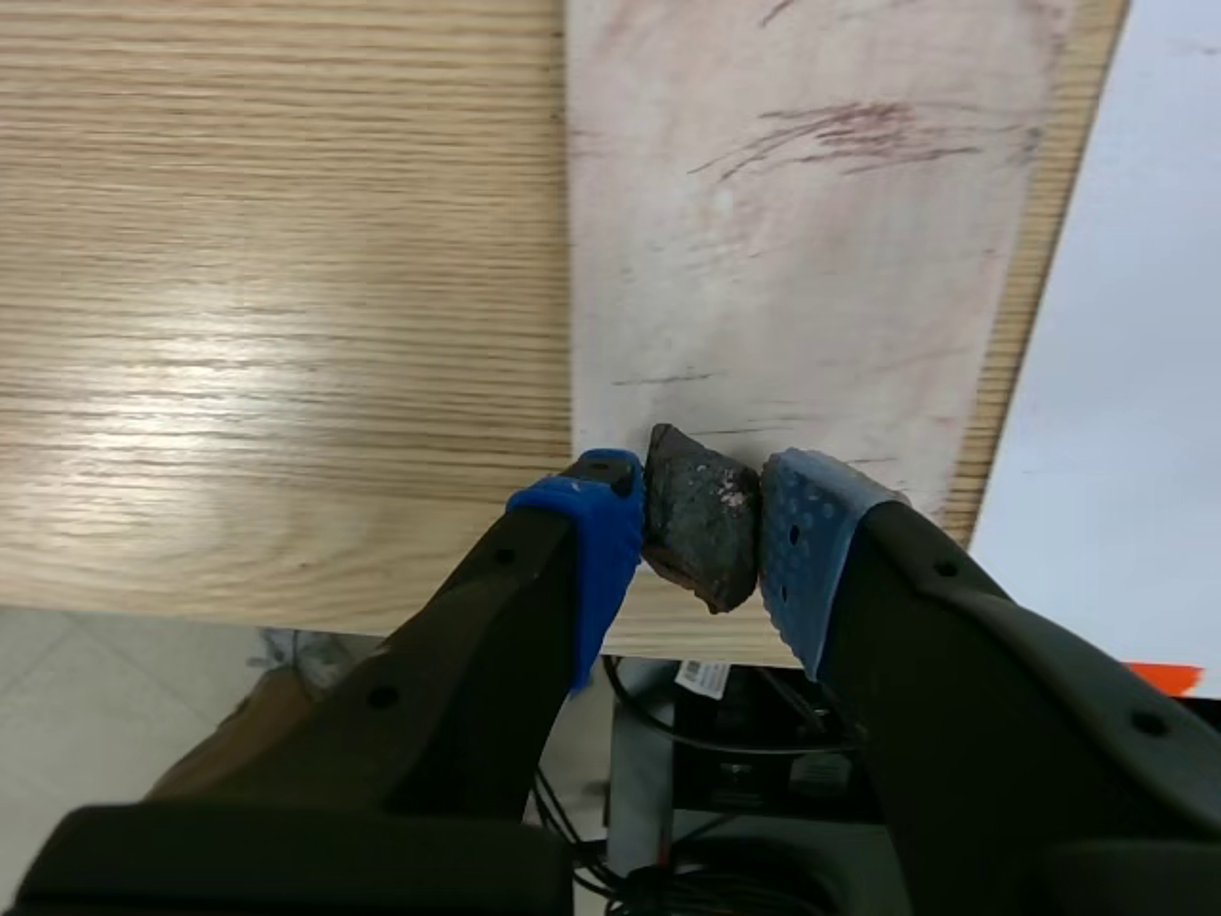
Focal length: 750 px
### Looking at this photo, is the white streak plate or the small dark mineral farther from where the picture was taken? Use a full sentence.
Checking the white streak plate against the small dark mineral, the farther from the camera turns out to be the small dark mineral.

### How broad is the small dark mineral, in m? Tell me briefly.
The width of the small dark mineral is 0.022 metres.

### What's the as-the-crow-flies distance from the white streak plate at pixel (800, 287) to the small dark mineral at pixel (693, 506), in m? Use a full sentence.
Taking depth into account, the white streak plate and the small dark mineral are 0.050 metres apart.

